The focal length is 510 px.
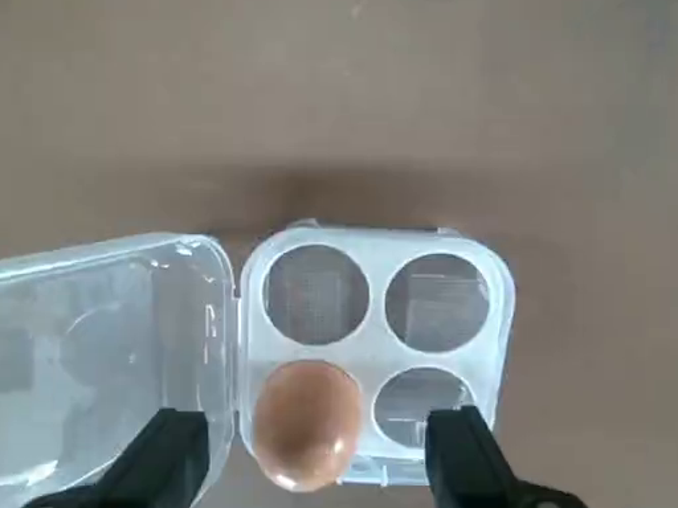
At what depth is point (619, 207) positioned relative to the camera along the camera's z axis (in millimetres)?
217

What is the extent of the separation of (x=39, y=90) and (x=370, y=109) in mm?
133

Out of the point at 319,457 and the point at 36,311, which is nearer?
the point at 36,311

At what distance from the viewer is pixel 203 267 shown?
18.7cm

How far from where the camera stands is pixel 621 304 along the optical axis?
22.8 cm

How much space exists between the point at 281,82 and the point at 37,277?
0.378ft

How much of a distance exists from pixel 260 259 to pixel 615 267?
15.6 cm

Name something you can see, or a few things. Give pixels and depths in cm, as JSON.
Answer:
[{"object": "desk", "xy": [350, 68], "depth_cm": 20.5}, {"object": "hinged lid", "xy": [65, 352], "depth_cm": 16.5}]

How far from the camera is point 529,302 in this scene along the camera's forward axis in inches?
8.95

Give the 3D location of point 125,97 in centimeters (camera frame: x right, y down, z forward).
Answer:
(-8.6, -6.3, 20.9)

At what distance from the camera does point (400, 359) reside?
0.662ft

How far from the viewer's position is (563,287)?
0.741ft

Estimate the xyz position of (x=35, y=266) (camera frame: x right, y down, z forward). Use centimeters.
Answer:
(-8.2, 0.3, 14.0)

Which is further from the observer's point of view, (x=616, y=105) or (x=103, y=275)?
(x=616, y=105)

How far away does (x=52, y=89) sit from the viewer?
20.8cm

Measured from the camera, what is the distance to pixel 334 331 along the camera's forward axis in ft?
0.669

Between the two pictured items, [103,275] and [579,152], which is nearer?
[103,275]

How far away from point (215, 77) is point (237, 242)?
6.8cm
